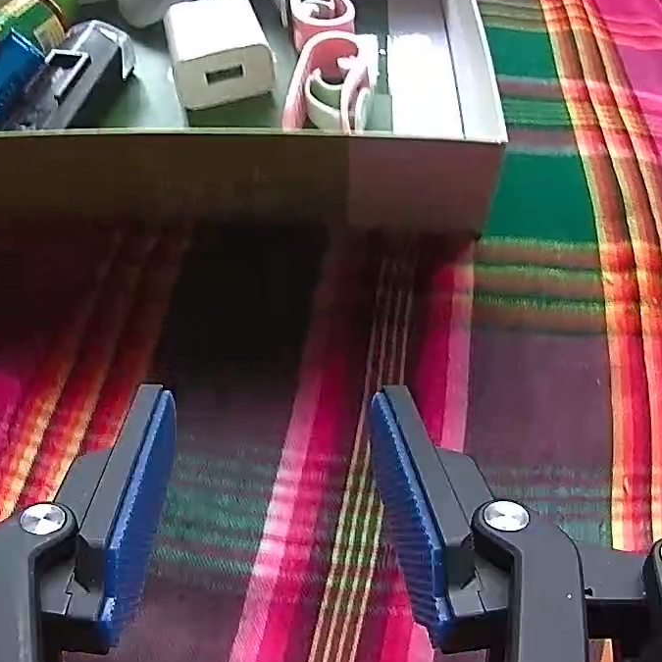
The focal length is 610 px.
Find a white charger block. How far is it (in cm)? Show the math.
Location: (219, 51)
Edge pixels: (171, 59), (267, 41)
Size in the image = √((267 - 171)² + (59 - 41)²) = 98 px
Real size ≈ 3.1 cm
Distance from the camera = focal length · real size / size in the image = 610 · 3.1 / 98 = 19.3 cm
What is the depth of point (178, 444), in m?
0.131
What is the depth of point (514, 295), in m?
0.145
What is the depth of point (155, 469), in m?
0.099
